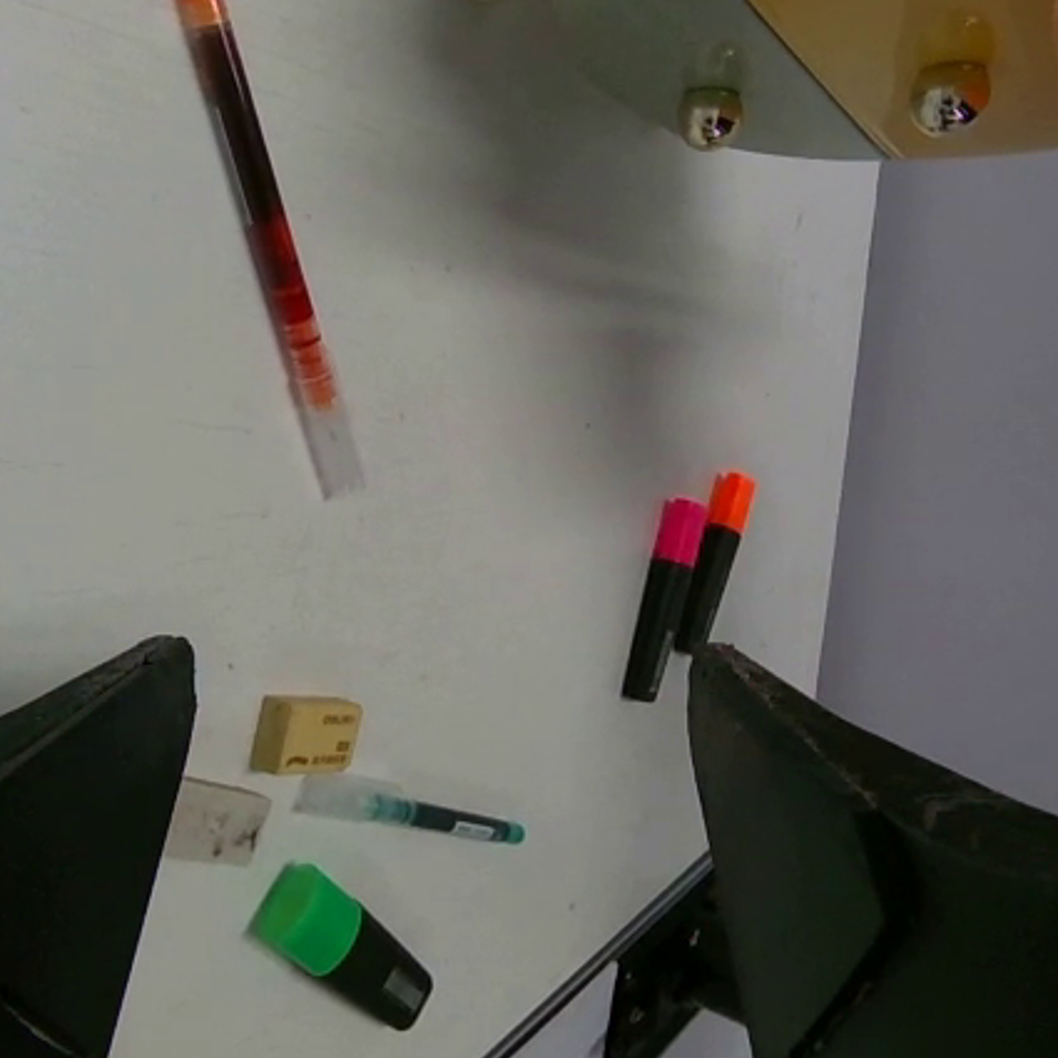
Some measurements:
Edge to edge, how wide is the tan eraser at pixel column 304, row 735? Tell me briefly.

Around 2.3 cm across.

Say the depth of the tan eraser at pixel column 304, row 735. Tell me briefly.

Maybe 29.5 cm.

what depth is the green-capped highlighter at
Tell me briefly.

Somewhere near 30.4 cm.

